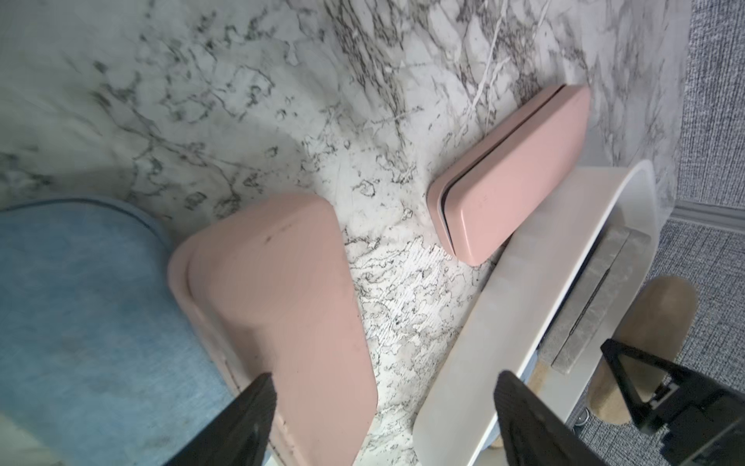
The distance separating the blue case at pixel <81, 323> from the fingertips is 10.1 centimetres.
